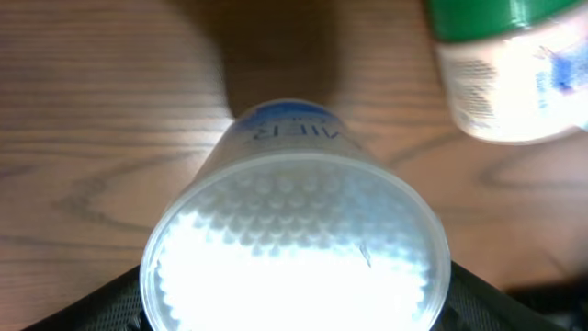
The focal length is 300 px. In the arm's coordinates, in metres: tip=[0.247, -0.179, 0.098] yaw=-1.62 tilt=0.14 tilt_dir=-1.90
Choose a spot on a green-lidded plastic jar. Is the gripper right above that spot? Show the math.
Green-lidded plastic jar: pixel (513, 44)
Spot straight below the gripper: (293, 271)
Offset right in the image: about 0.098 m
Offset up in the image: about 0.062 m
Image right, in the arm's axes = (cos(yaw), sin(yaw)) = (cos(-1.62), sin(-1.62)) = (-0.049, -0.999)
Image up, in the arm's axes = (-sin(yaw), cos(yaw)) = (0.999, -0.049)
Move = offset right * image right + offset up * image up = 0.098 * (-0.049, -0.999) + 0.062 * (0.999, -0.049) = (0.057, -0.101) m
Goal = tip + move = (0.247, -0.179) + (0.057, -0.101) = (0.304, -0.280) m
Distance to move = sqrt(0.057^2 + (-0.101)^2) = 0.116 m
Lined up (within 0.02 m)? 0.116 >= 0.02, so no
